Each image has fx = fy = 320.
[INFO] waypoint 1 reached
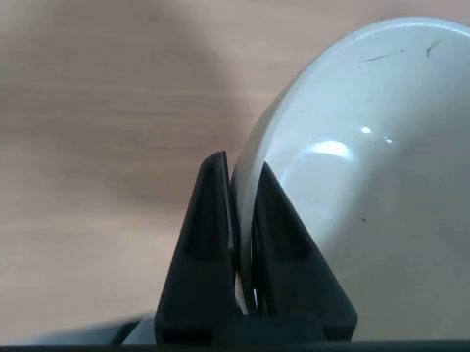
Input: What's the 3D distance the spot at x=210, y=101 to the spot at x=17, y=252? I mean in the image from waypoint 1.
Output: around 6.6 inches
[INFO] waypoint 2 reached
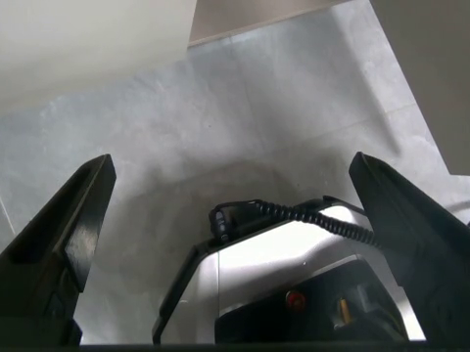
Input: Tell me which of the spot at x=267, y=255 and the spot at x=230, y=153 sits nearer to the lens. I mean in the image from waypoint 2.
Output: the spot at x=267, y=255
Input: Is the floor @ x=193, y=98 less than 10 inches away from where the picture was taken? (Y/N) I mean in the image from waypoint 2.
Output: N
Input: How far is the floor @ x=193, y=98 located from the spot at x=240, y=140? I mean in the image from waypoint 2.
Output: around 5.4 inches
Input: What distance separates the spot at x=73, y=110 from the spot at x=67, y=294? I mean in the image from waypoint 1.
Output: around 4.8 inches
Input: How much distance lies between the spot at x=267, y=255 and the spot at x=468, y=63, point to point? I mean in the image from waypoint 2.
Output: around 18.1 inches
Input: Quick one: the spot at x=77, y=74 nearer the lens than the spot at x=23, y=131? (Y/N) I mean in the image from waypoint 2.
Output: Y
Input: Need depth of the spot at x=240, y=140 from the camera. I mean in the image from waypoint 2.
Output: around 28.2 inches
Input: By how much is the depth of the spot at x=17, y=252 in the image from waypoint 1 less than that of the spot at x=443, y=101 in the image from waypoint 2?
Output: 17.5 inches
